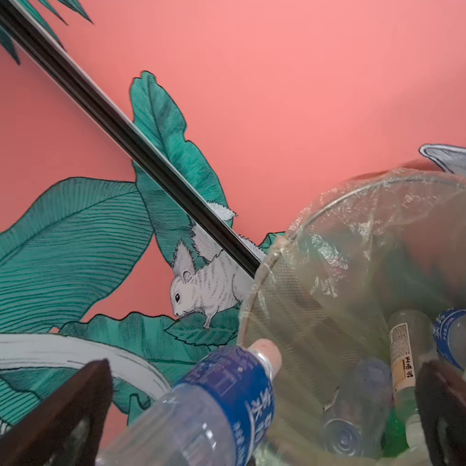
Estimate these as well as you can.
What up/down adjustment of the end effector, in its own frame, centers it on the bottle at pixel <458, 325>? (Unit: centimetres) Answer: down 17.6
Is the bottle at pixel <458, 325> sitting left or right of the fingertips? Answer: right
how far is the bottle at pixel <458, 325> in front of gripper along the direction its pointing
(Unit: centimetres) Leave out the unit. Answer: 17.8
